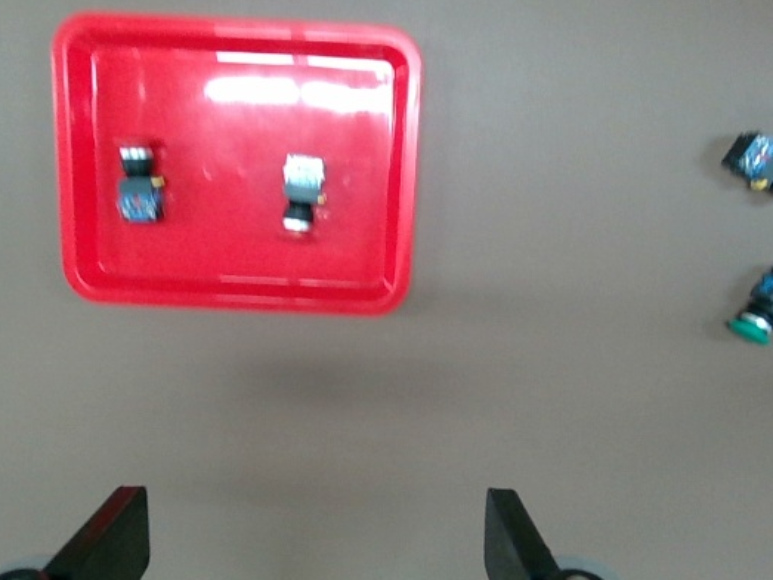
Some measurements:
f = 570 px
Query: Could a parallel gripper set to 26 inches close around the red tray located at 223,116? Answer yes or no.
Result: Yes.
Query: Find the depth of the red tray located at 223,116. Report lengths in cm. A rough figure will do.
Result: 54 centimetres.
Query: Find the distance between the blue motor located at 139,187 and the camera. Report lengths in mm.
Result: 525 millimetres.
